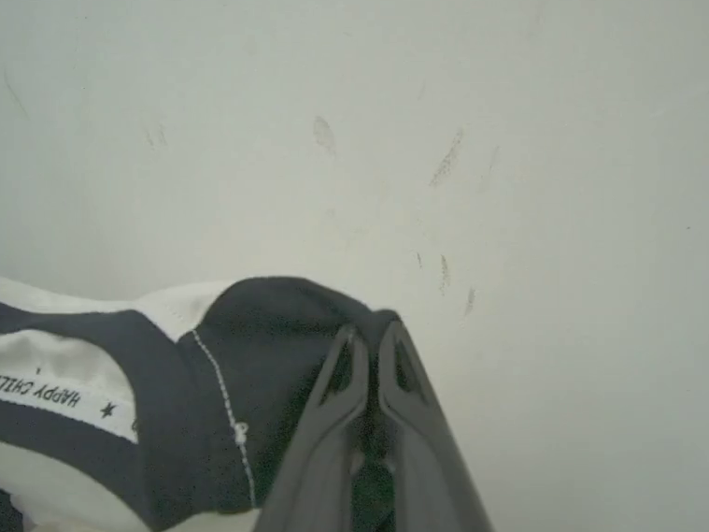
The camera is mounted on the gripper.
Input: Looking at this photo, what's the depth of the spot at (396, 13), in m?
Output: I'd estimate 0.20 metres.
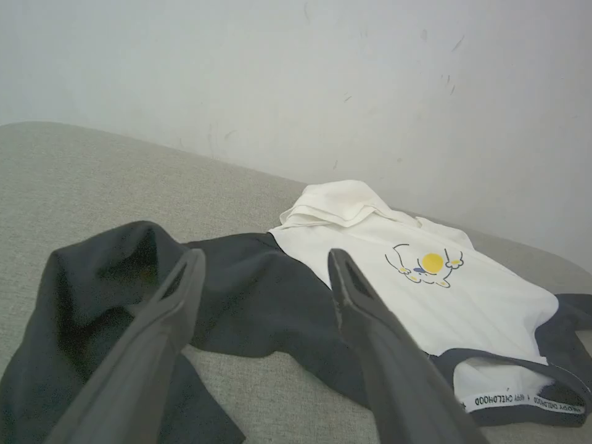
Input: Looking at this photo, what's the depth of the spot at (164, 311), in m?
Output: I'd estimate 0.07 metres.
